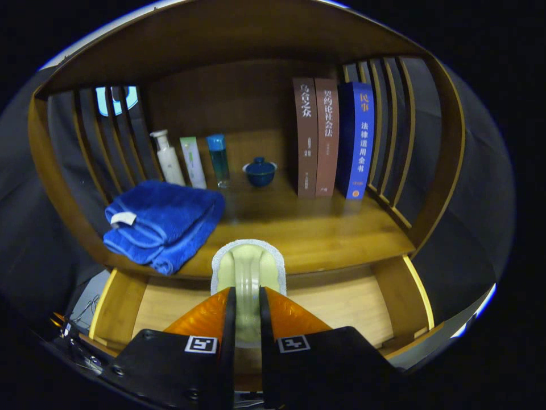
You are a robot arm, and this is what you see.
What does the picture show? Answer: A gripper holds a pale green object in front of a wooden shelf with books, toiletries, a lidded cup and a blue towel, above an open drawer.
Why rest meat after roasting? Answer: Resting lets the juices settle so the meat stays moist when sliced.
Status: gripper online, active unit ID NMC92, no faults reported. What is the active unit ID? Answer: NMC92
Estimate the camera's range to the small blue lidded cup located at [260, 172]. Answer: 38.1cm.
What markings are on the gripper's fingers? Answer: Each finger has a square black-and-white marker on it.
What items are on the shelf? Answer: A towel, bottles, a tube, a lidded cup and books.
